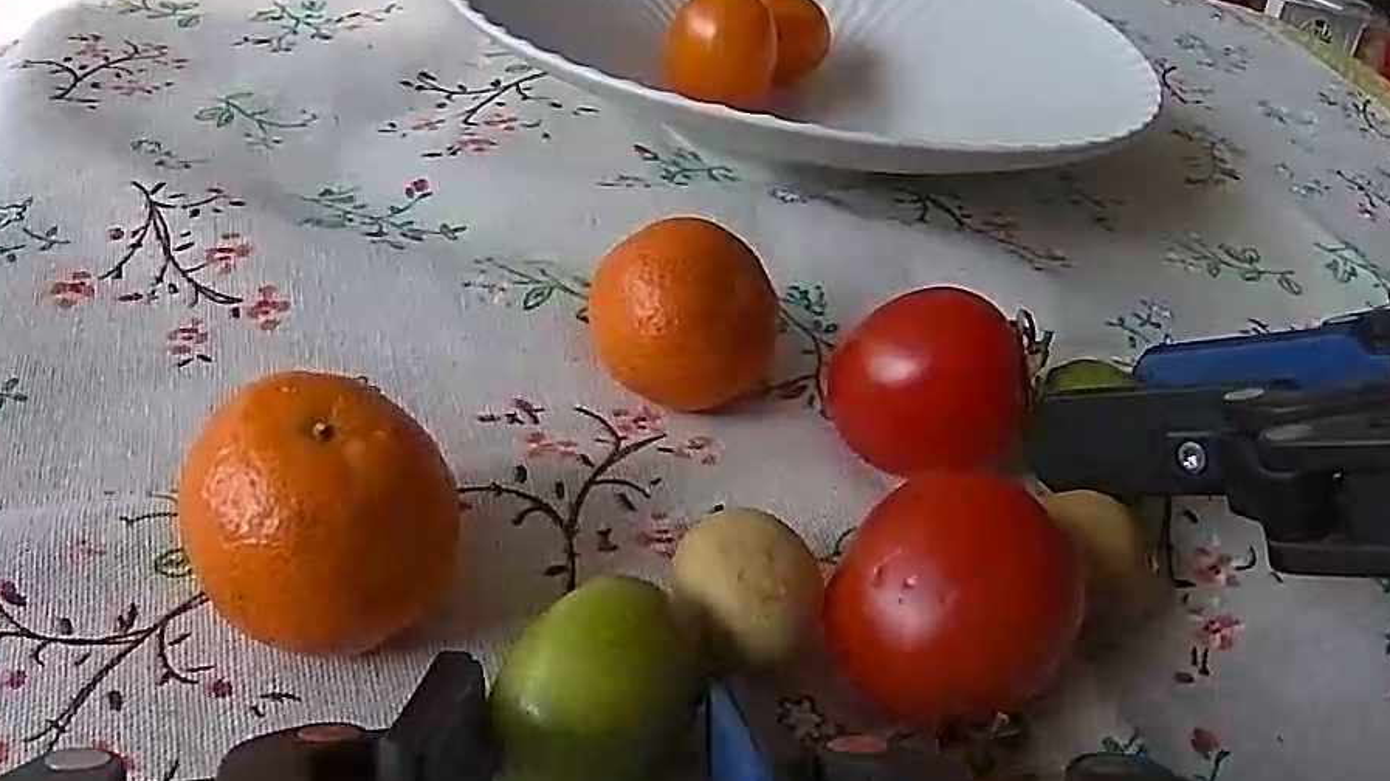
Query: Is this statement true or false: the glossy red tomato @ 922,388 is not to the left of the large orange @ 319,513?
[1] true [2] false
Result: [1]
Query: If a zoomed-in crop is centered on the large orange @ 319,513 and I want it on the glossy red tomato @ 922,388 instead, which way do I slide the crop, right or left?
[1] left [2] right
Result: [2]
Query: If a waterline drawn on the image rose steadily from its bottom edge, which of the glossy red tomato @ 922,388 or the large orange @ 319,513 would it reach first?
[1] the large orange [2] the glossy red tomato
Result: [1]
